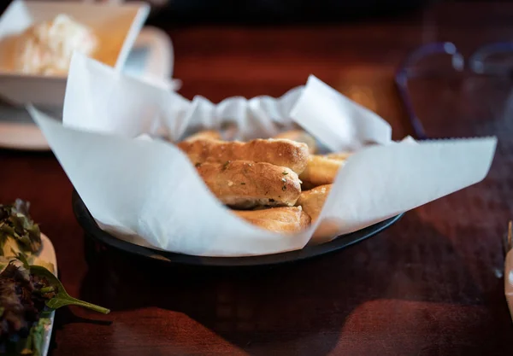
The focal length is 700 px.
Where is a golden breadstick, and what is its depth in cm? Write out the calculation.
Location: (248, 151)
Opposite edges: (178, 146), (308, 154)
Span in the image = √((308 - 178)² + (154 - 146)²) = 130 px
Real span ≈ 9.9 cm
Depth = focal length × real span / span in the image = 700 × 9.9 / 130 = 53.3 cm
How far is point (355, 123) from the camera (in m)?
0.630
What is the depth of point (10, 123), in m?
0.710
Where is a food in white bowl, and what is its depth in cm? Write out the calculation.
Location: (53, 45)
Opposite edges: (14, 61), (92, 31)
Span in the image = √((92 - 14)² + (61 - 31)²) = 84 px
Real span ≈ 8.4 cm
Depth = focal length × real span / span in the image = 700 × 8.4 / 84 = 70.0 cm
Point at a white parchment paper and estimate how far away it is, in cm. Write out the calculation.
Location: (179, 194)
Opposite edges: (53, 149), (484, 177)
Span in the image = √((484 - 53)² + (177 - 149)²) = 432 px
Real span ≈ 29.7 cm
Depth = focal length × real span / span in the image = 700 × 29.7 / 432 = 48.1 cm
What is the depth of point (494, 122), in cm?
71.4
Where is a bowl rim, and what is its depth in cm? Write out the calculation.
Location: (221, 260)
Opposite edges: (87, 237), (395, 222)
Span in the image = √((395 - 87)² + (237 - 222)²) = 308 px
Real span ≈ 21.5 cm
Depth = focal length × real span / span in the image = 700 × 21.5 / 308 = 48.9 cm
